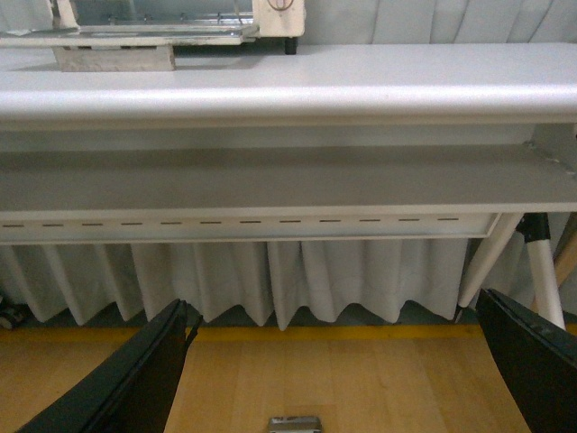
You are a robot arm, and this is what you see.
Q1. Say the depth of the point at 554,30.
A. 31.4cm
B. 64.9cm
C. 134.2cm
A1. B

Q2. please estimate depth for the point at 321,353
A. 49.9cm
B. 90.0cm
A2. B

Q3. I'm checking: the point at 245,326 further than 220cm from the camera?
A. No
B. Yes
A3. A

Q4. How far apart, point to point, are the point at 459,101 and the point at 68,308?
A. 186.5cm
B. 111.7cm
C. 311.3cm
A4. B

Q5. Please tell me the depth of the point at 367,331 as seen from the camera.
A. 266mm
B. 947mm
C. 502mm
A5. B

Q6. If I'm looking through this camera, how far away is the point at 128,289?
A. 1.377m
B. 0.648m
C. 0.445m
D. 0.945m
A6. D

